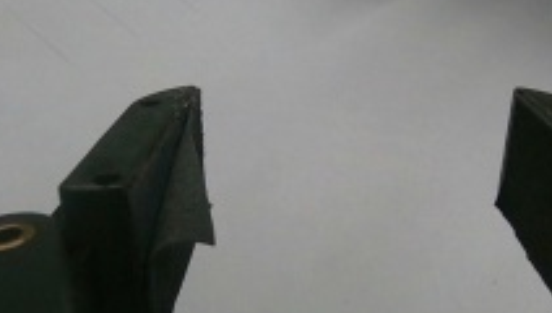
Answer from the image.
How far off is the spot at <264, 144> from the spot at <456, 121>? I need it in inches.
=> Roughly 3.2 in
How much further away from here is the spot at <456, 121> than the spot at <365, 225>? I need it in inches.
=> Roughly 1.3 in
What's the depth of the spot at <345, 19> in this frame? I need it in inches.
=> Roughly 10.4 in
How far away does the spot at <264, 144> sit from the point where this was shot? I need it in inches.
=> Roughly 8.4 in
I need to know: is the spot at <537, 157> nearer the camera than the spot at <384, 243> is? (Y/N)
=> Y
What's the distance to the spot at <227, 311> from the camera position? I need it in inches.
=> Roughly 6.7 in
